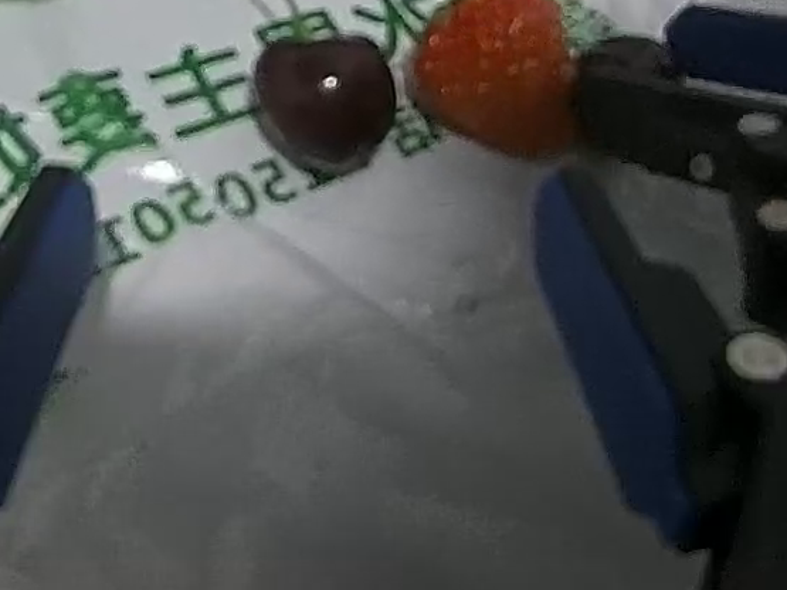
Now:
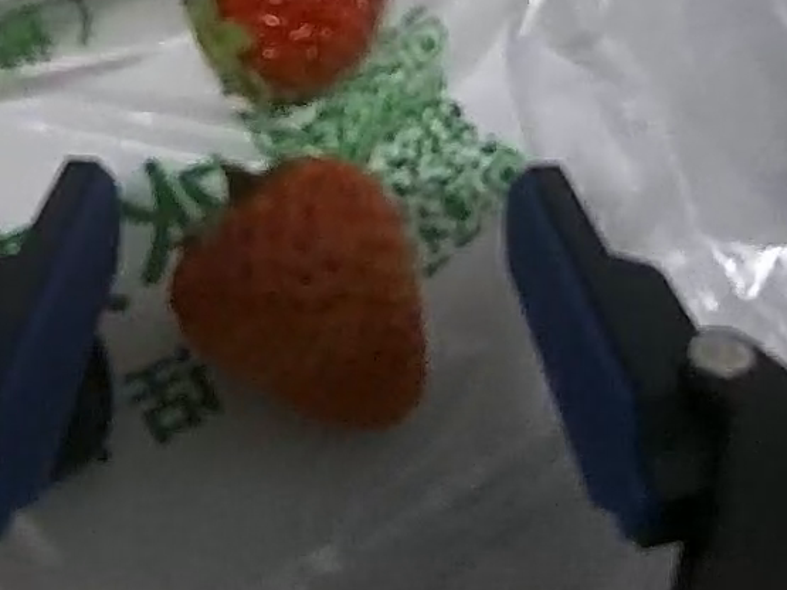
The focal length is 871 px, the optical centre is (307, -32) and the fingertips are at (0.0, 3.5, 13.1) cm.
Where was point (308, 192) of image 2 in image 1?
out of view
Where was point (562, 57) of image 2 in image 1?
out of view
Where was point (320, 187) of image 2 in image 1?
out of view
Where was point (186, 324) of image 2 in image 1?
[423, 81]
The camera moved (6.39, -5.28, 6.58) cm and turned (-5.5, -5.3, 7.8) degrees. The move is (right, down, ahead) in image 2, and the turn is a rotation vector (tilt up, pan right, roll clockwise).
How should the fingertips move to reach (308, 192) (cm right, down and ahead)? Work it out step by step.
Match in image 1: out of view, so can't triangulate
Depth ≈ 11.4 cm
Right of the camera = (x - centre x) * depth / focal length = (308 - 307) * 11.4 / 871 = 0.0 cm
Down from the camera = (y - centre y) * depth / focal length = (192 - (-32)) * 11.4 / 871 = 2.9 cm
From the fingertips = (right, down, depth) - fingertips = (0.0, 2.9, 11.4) - (0.0, 3.5, 13.1) = (0.0, -0.6, -1.7) cm
If I closed now, would that point be between the fingertips? yes
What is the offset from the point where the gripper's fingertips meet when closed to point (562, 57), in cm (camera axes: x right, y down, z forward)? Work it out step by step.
Match in image 1: out of view, so can't triangulate
Depth ≈ 15.4 cm
Right of the camera ≈ 4.7 cm
Down from the camera ≈ 1.6 cm
From the fingertips = (right, down, depth) - fingertips = (4.7, 1.6, 15.4) - (0.0, 3.5, 13.1) = (4.7, -1.9, 2.3) cm
If I closed now, would that point be between the fingertips? no
